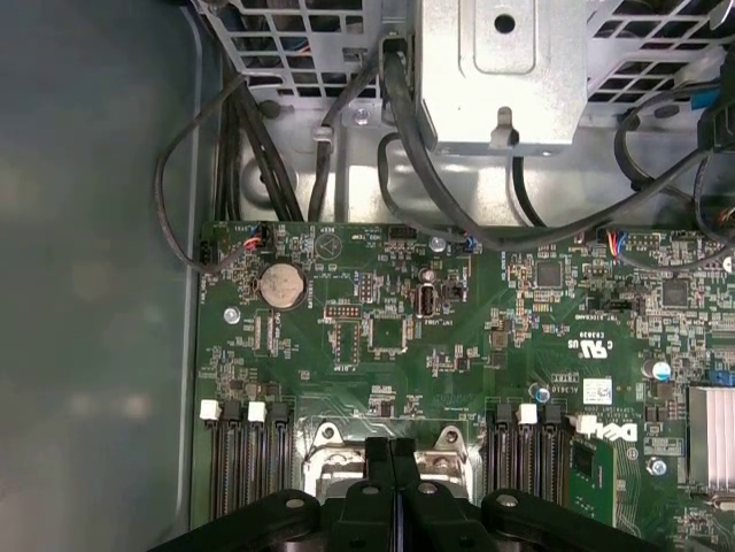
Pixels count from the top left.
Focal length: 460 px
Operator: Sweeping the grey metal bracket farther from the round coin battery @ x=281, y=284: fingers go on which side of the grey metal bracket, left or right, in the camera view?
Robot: left
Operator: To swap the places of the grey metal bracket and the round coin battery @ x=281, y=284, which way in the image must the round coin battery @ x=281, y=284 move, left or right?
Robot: right
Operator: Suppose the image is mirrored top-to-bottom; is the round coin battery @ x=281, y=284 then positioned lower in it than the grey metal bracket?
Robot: no
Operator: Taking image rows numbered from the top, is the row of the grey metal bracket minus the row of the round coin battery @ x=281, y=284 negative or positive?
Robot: negative
